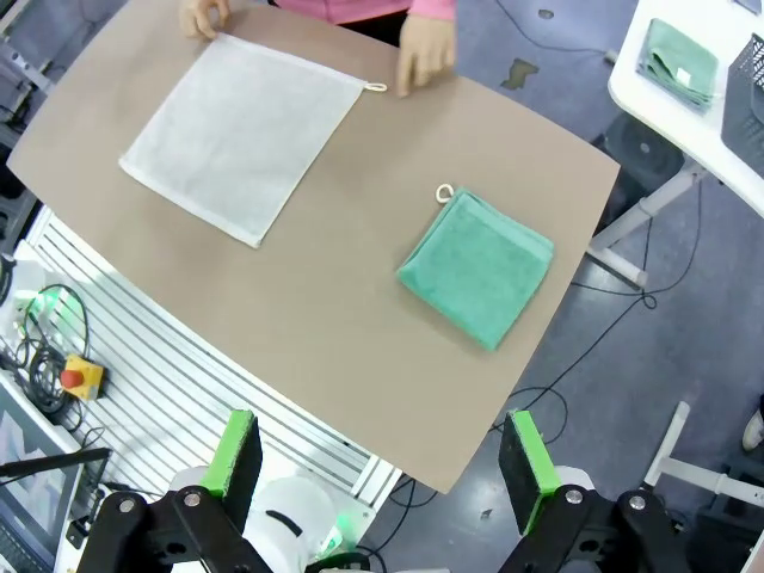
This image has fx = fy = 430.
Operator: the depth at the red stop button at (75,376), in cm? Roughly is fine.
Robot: It's 68 centimetres away.
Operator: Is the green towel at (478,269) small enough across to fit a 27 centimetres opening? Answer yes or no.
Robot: Yes.
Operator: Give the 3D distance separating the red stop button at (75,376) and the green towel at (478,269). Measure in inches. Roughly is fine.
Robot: Around 30 inches, point to point.
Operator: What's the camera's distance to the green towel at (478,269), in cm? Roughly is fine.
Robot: That's 59 centimetres.
